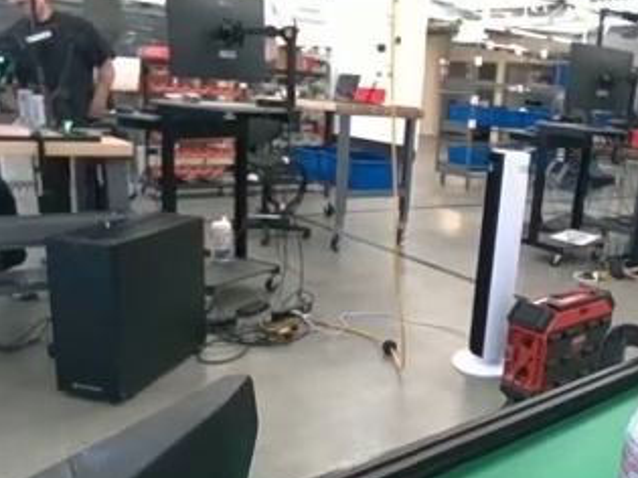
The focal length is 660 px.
Input: Range to the point at (479, 466)?
Output: about 45cm
Input: In terms of depth, which comes first from the camera: the point at (371, 274) or the point at (197, 308)?
Output: the point at (197, 308)
Input: I'd like to know the distance between the point at (476, 71) and the point at (33, 112).
Output: about 362cm
